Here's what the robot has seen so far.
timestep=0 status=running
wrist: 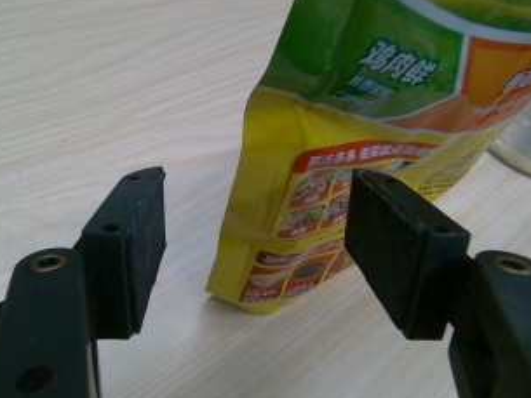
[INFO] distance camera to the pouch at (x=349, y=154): 103 mm
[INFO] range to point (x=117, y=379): 137 mm
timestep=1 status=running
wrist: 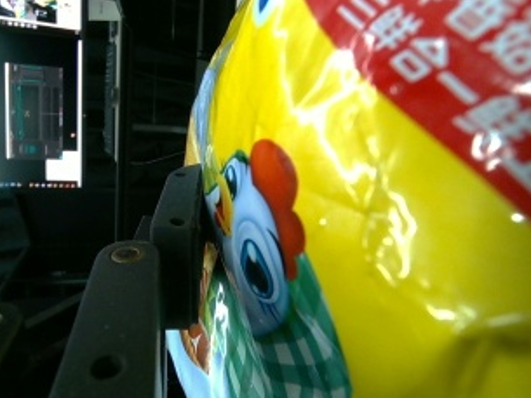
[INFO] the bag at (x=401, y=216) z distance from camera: 54 mm
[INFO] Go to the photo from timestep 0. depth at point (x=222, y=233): 123 mm
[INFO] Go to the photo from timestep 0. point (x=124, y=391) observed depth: 135 mm
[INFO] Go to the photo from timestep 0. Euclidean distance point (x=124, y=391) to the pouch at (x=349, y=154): 116 mm
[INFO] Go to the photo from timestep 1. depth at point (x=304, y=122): 67 mm
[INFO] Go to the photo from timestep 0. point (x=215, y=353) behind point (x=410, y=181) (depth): 22 mm
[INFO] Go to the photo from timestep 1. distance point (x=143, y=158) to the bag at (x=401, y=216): 1901 mm
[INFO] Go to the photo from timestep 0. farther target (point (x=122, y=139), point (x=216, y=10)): point (x=216, y=10)
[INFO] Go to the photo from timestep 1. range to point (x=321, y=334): 67 mm
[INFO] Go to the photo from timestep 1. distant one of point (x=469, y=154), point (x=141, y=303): point (x=141, y=303)
